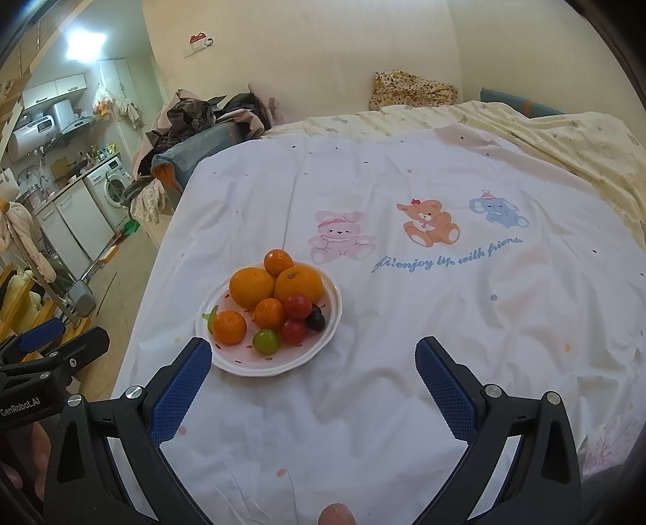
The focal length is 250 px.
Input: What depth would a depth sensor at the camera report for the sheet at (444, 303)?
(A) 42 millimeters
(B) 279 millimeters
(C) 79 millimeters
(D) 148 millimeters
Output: (B)
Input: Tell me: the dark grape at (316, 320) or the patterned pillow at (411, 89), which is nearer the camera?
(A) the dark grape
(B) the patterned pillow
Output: (A)
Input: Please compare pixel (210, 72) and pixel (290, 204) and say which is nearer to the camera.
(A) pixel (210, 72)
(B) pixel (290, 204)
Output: (B)
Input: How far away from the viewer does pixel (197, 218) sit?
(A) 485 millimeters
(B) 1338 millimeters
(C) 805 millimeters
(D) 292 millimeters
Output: (A)
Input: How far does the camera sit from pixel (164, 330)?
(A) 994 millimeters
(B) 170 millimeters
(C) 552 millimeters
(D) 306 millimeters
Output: (D)
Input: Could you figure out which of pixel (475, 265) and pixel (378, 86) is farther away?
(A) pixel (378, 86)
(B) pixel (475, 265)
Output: (A)
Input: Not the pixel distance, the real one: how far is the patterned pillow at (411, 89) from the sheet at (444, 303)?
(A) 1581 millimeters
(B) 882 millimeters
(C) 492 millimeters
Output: (A)
